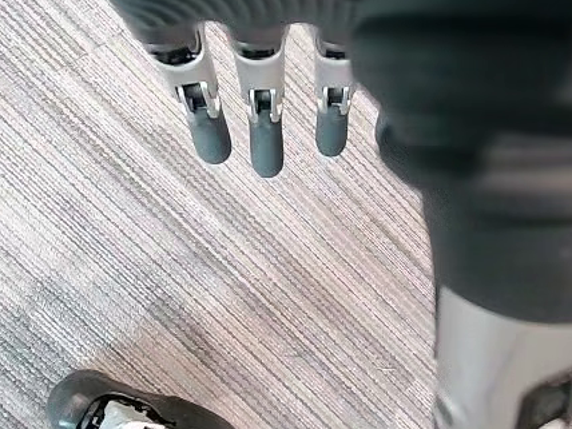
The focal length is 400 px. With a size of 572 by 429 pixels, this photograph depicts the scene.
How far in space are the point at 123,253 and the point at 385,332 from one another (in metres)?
0.314

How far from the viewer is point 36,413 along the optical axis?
1.267ft

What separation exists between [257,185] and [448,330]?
0.420 meters

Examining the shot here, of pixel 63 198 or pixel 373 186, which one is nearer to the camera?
pixel 63 198

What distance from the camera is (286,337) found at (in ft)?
1.477

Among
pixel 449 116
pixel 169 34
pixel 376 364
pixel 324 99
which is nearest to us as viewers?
pixel 449 116

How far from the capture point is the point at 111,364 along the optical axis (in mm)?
406

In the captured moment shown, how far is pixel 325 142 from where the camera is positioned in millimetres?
173

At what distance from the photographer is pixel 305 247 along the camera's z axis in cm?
47.7

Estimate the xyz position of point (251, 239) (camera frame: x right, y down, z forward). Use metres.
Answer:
(-0.039, 0.029, 0.463)

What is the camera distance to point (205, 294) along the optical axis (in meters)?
0.438

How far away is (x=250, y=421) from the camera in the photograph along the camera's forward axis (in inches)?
16.67

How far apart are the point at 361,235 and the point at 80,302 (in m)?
0.321

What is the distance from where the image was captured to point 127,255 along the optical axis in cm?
42.9

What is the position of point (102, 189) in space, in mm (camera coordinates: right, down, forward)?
(-197, -27, 437)

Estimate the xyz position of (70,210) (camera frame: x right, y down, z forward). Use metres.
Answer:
(-0.226, -0.004, 0.426)

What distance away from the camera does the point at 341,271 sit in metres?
0.482

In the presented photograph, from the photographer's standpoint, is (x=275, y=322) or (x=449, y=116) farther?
(x=275, y=322)

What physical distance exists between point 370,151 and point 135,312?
343 millimetres

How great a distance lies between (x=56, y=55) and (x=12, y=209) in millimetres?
174

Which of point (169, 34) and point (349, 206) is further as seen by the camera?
point (349, 206)

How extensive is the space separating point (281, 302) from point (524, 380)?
15.98 inches

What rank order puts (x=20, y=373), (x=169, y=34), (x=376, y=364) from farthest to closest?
(x=376, y=364), (x=20, y=373), (x=169, y=34)
